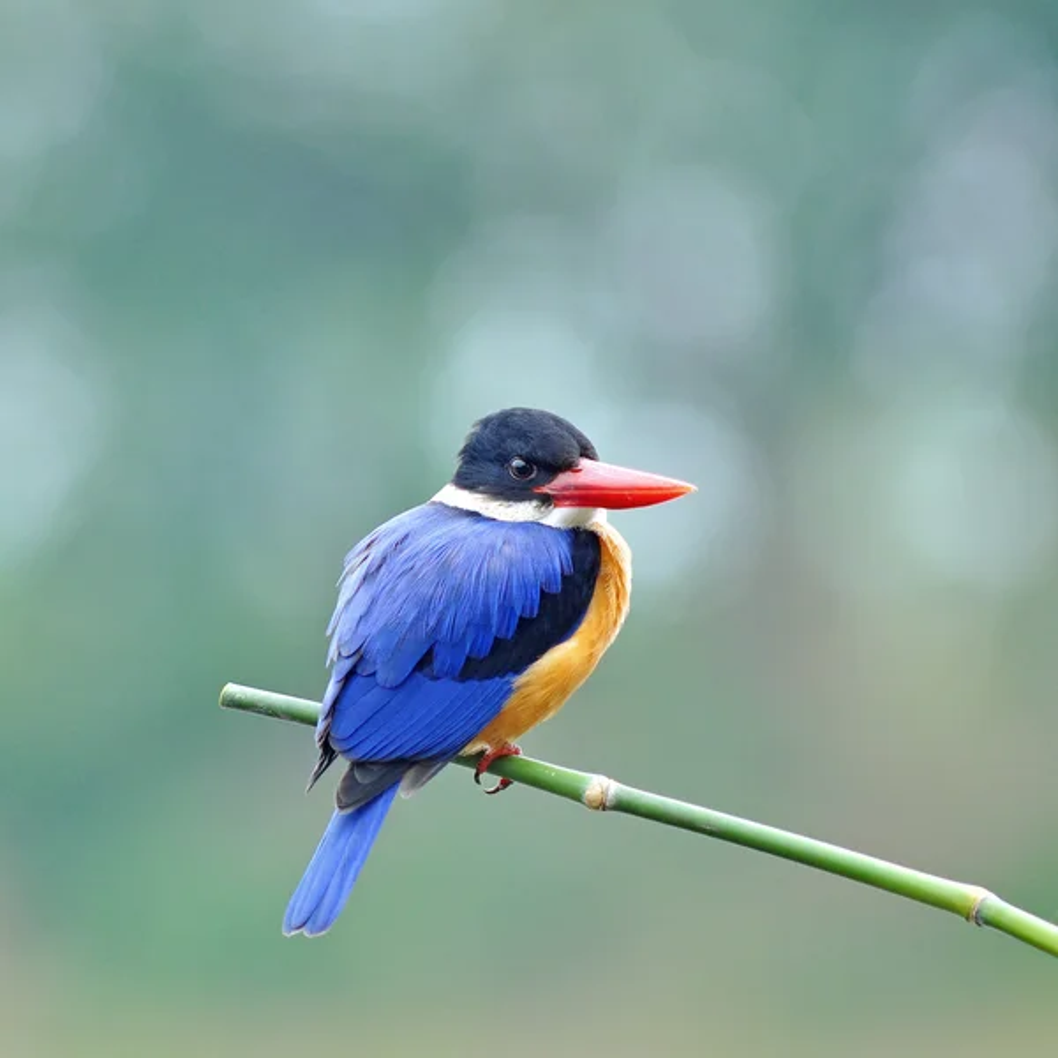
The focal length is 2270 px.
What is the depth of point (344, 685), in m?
0.833
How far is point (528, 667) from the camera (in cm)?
87.6
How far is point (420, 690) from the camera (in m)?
0.842
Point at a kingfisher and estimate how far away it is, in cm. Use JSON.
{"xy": [468, 625], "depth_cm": 86.7}
